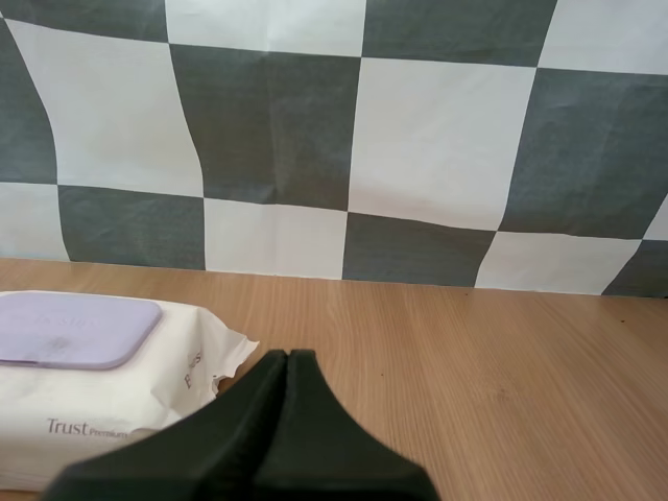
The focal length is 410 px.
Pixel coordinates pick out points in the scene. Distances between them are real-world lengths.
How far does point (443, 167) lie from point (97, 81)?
328mm

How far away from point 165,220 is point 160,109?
0.124 metres

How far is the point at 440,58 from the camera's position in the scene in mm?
339

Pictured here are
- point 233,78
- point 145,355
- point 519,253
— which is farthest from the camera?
point 519,253

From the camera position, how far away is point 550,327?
41.4cm

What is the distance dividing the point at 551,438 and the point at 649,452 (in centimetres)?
6.8

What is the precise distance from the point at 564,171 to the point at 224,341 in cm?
34.7

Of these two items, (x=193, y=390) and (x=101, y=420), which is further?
(x=193, y=390)

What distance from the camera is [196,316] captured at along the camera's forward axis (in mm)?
277

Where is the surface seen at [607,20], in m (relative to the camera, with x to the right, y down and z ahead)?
(0.226, -0.195, 0.333)

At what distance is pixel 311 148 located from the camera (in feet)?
1.248

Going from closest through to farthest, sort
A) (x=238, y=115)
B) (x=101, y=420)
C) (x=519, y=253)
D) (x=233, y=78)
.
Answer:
(x=101, y=420) < (x=233, y=78) < (x=238, y=115) < (x=519, y=253)

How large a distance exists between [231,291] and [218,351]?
0.496ft

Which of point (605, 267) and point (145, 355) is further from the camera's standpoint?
point (605, 267)

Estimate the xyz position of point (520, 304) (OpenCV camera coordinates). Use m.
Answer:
(0.205, 0.055, 0.449)

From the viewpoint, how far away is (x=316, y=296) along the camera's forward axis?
43.3 centimetres

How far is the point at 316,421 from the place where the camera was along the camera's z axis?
7.3 centimetres

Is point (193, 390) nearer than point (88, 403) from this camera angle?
No

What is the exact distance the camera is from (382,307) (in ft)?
1.392

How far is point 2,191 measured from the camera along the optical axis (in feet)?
1.385

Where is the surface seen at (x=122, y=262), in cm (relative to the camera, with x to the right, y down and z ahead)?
(-24.4, 0.9, 45.9)

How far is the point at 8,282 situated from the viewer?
407 mm

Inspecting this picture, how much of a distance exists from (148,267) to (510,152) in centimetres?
40.2
